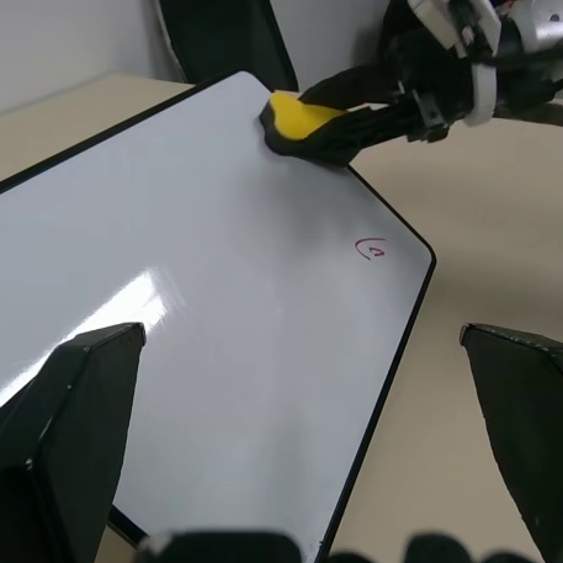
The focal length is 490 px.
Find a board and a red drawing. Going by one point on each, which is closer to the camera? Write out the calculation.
Board: at (271, 276), depth ≈ 24.7 cm
Red drawing: at (376, 251), depth ≈ 31.1 cm
Comparison: 24.7 < 31.1
Closer to the camera: board
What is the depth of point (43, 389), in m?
0.067
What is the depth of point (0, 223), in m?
0.174
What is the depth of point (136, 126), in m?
0.240
